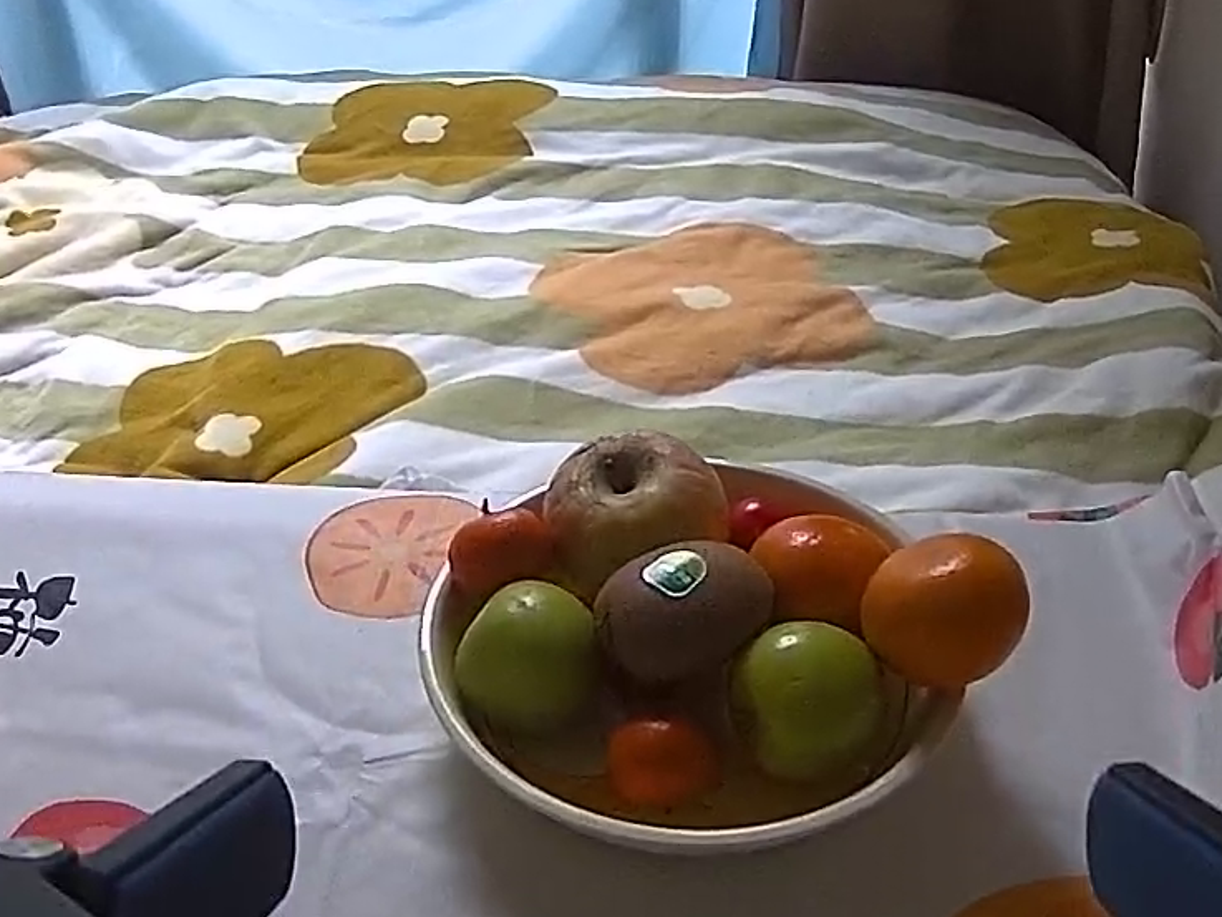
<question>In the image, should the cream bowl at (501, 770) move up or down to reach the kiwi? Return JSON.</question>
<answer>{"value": "up"}</answer>
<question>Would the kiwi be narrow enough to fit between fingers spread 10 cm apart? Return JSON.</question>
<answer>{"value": true}</answer>
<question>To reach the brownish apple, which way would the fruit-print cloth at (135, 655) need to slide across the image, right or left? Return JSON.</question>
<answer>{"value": "right"}</answer>
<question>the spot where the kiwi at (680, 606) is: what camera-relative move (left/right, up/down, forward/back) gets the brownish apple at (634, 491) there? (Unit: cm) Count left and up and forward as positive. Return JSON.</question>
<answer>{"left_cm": -1.7, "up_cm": -3.8, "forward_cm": -5.3}</answer>
